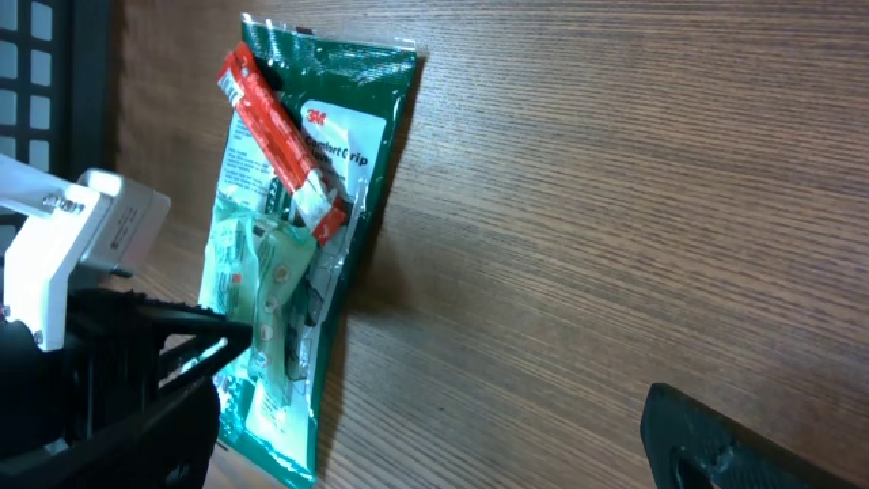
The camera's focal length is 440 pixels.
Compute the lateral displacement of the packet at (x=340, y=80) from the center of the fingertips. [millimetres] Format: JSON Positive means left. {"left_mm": 56}
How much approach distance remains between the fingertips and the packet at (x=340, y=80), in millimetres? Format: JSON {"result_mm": 209}
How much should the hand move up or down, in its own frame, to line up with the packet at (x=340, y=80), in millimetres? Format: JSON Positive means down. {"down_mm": -50}
